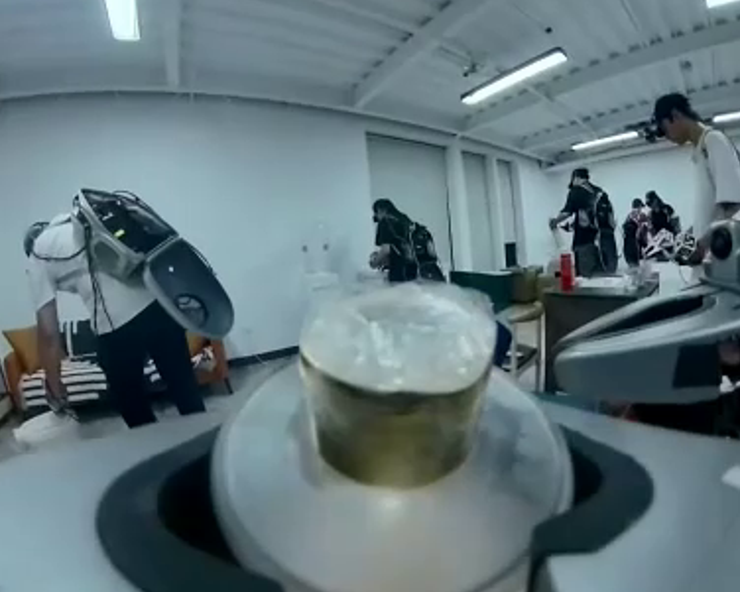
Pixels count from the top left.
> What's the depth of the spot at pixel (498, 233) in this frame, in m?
approx. 4.657 metres
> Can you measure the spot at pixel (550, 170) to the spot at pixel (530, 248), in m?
approx. 1.647 metres
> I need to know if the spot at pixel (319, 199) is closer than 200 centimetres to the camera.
nope
